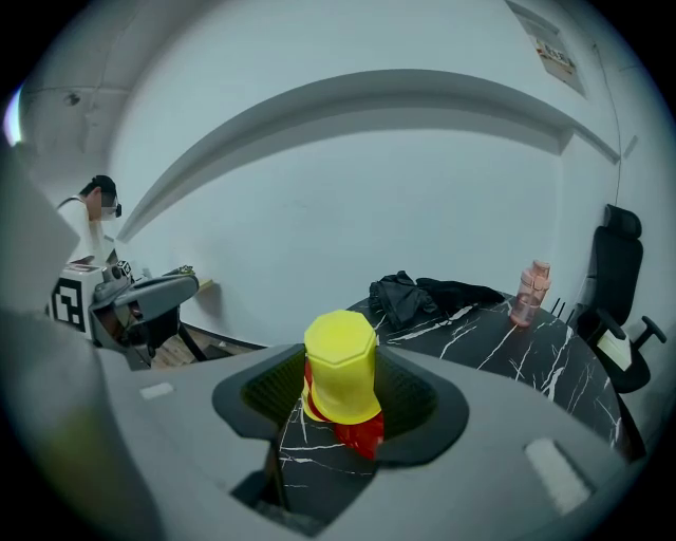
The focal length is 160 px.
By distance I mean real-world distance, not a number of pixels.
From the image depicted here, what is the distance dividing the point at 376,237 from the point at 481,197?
1.584ft

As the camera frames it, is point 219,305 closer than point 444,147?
No

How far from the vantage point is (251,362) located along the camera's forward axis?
0.221 ft

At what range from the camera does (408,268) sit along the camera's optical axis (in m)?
0.678

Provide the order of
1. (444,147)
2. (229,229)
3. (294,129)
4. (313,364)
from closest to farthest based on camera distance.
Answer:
(313,364) → (444,147) → (294,129) → (229,229)

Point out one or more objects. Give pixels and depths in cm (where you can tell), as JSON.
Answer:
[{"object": "red cup", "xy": [359, 432]}, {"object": "upturned yellow cup", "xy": [340, 365], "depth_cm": 9.4}]

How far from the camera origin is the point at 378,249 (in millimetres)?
676

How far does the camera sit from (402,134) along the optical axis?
47.8 cm

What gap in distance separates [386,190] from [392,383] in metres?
0.638

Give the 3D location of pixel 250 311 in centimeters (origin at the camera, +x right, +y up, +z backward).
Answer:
(-63.1, -31.3, -102.2)

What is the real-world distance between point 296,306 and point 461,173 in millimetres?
1039

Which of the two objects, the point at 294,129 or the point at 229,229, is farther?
the point at 229,229

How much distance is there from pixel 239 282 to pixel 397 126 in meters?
1.184

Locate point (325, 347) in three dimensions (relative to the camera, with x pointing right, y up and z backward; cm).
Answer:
(-1.0, -5.5, -10.2)

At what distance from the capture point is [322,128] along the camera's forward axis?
0.524m

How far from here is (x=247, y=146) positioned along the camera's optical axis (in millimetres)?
602

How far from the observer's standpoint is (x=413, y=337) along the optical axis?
348 mm

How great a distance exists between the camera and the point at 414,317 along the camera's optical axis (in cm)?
41.0
